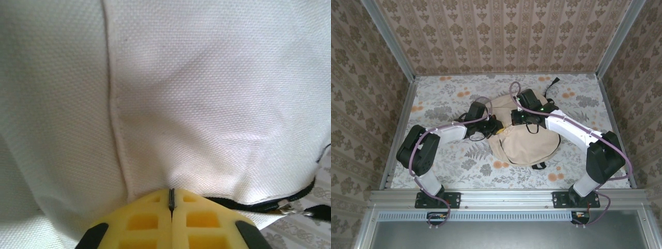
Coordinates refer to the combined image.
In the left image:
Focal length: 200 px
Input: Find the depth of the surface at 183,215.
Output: Around 2.7 inches.
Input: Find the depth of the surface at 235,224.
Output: Around 2.4 inches.
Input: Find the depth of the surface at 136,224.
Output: Around 2.8 inches.
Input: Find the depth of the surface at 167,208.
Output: Around 2.8 inches.
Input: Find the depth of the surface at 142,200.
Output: Around 3.1 inches.
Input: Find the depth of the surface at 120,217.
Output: Around 2.6 inches.
